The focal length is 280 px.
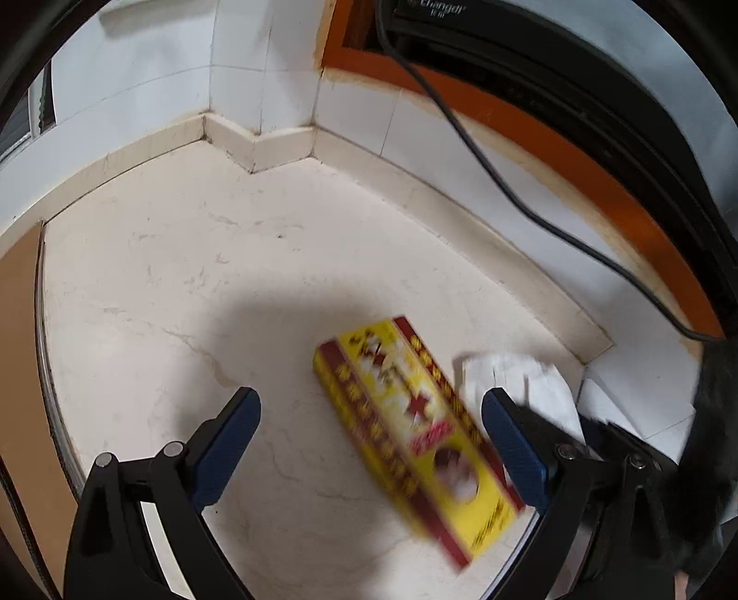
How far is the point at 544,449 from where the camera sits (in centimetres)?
6.5

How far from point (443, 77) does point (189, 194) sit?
256mm

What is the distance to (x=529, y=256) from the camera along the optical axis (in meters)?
0.207

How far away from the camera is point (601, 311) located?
178 millimetres

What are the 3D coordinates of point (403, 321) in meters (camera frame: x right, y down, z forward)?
(0.020, 0.005, 0.158)

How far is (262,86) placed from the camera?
0.204 metres

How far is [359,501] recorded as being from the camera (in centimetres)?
12.2

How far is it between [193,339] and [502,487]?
0.192 metres

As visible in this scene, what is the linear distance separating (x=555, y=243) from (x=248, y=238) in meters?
0.245

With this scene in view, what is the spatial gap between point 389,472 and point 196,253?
19.9 centimetres

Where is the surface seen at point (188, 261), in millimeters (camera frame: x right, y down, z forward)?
(-135, -38, 182)

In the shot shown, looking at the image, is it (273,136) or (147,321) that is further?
(273,136)

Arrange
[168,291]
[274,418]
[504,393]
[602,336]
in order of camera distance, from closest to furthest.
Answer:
[504,393], [274,418], [168,291], [602,336]

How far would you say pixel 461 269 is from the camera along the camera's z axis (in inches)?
9.50

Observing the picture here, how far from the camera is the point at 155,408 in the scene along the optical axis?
120 mm

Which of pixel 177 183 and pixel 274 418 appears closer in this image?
pixel 274 418

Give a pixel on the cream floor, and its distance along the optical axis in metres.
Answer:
[185, 277], 0.173 metres

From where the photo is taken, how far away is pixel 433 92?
0.150m
